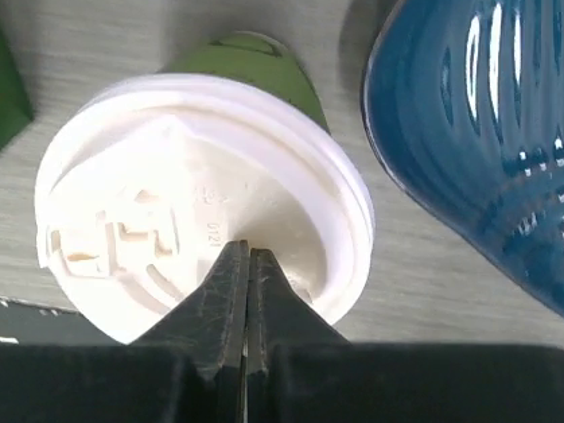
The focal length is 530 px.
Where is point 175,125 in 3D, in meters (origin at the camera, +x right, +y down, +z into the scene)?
(-0.025, -0.020, 0.123)

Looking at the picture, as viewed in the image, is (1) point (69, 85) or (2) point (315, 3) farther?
(1) point (69, 85)

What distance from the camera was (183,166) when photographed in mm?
128

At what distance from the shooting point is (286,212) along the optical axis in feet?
0.444

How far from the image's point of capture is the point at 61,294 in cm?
29.7

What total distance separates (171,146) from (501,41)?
15.1 cm

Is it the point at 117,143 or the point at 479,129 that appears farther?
the point at 479,129

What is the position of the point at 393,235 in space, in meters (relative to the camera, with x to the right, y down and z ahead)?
(0.056, 0.012, 0.267)

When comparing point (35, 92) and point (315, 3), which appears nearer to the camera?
point (315, 3)

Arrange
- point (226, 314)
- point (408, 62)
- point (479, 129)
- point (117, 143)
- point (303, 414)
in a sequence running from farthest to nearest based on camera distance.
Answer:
point (479, 129) → point (408, 62) → point (117, 143) → point (226, 314) → point (303, 414)

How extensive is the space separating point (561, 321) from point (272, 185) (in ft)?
0.751

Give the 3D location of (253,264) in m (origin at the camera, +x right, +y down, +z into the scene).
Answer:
(-0.007, 0.013, 0.128)

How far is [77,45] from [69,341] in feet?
0.587

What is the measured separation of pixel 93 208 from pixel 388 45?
12.2 centimetres

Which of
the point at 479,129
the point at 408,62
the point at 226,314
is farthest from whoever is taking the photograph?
the point at 479,129

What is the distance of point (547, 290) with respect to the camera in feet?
0.797

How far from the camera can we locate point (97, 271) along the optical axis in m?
0.141

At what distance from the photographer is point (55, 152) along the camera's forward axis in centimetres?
13.3

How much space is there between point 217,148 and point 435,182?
125 mm

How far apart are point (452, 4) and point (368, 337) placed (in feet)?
0.594

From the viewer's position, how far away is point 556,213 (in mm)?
235

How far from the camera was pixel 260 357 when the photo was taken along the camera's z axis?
73mm

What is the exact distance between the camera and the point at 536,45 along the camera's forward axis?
21.0 centimetres
